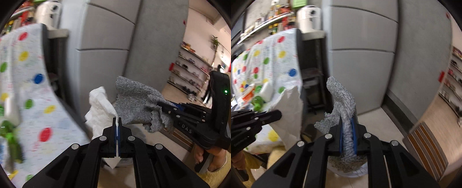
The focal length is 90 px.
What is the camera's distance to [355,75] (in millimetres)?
578

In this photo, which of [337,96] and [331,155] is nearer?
[331,155]

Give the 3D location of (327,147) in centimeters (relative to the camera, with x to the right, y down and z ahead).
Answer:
(-1.7, 4.3, 6.7)

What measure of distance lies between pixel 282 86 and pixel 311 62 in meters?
0.57

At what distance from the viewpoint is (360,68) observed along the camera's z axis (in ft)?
1.84

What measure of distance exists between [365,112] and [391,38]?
2.360ft

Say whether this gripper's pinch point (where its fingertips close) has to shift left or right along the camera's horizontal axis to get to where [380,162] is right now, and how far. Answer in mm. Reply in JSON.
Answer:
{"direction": "right", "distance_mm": 23}

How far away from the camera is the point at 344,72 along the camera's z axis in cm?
53.9

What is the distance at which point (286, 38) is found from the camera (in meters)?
0.34

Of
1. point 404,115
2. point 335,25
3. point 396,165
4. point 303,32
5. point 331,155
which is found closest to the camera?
point 396,165

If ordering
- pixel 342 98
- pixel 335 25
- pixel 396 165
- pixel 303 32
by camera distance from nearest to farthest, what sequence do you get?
pixel 396 165, pixel 342 98, pixel 335 25, pixel 303 32

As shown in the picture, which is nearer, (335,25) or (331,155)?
(331,155)

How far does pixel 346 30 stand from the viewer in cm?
38.0

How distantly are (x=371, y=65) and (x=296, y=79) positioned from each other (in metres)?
0.48

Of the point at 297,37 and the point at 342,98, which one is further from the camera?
the point at 297,37

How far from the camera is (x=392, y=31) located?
1.481 feet

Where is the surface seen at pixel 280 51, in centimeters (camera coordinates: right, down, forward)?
(-38.2, -26.4, 35.5)

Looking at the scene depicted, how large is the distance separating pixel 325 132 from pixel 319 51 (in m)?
0.57

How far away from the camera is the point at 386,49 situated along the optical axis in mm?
536

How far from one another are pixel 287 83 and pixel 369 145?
51.0cm

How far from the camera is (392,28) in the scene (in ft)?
1.42

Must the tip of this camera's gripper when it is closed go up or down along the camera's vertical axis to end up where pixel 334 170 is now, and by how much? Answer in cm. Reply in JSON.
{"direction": "down", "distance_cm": 27.2}

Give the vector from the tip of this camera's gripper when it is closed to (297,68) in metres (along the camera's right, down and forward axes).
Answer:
(-0.268, -0.195, 0.285)

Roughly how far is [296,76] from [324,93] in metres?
0.38

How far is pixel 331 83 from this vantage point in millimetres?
181

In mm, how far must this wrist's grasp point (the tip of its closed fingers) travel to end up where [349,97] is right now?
37

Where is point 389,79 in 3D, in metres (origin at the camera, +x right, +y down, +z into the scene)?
(0.441, -0.180, 0.821)
